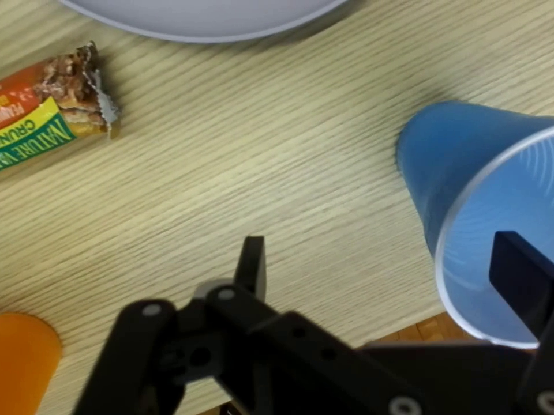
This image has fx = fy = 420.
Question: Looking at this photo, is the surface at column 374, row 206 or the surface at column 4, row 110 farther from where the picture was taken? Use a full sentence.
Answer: From the camera's viewpoint, the farther of the surface at column 374, row 206 and the surface at column 4, row 110 is the surface at column 374, row 206.

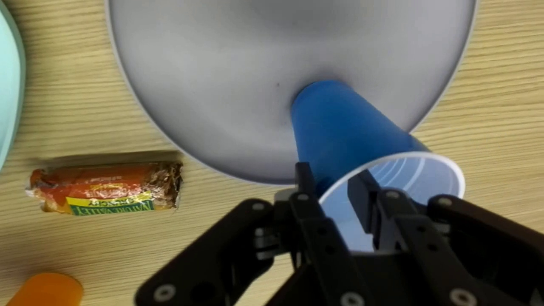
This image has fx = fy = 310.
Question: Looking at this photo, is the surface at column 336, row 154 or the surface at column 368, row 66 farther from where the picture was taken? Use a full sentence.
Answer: From the camera's viewpoint, the farther of the surface at column 336, row 154 and the surface at column 368, row 66 is the surface at column 368, row 66.

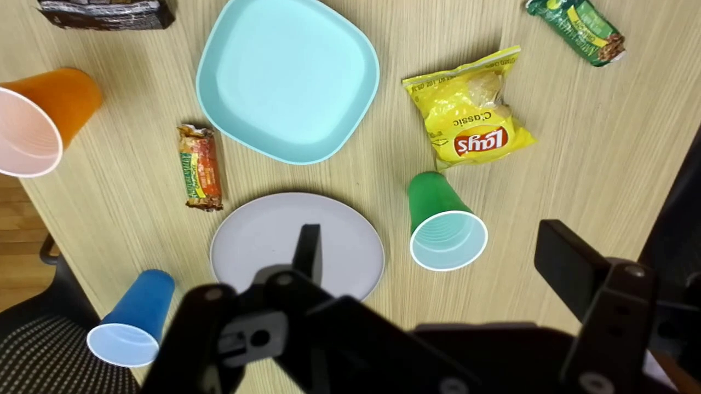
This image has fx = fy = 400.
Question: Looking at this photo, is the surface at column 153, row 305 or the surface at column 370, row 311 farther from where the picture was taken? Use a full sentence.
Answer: From the camera's viewpoint, the farther of the surface at column 153, row 305 and the surface at column 370, row 311 is the surface at column 153, row 305.

